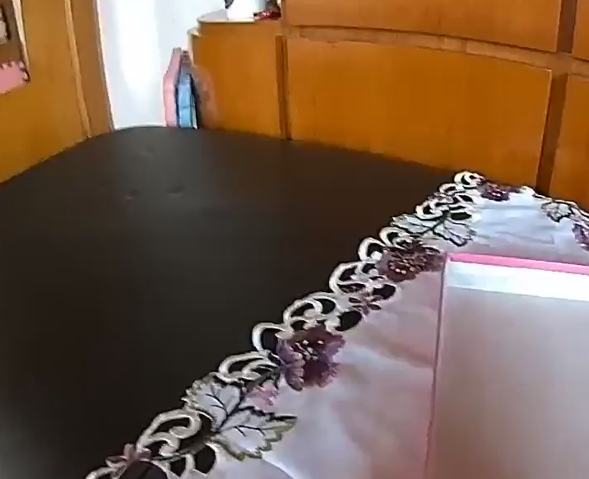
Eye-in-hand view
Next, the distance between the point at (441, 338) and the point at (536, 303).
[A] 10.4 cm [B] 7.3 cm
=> A
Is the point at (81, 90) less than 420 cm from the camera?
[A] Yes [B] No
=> A
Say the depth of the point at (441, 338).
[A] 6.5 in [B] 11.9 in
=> B
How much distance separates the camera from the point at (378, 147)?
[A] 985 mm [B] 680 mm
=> B
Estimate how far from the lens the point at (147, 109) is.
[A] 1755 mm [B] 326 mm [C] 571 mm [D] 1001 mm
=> A
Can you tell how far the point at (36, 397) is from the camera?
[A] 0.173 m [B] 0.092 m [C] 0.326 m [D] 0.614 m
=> C
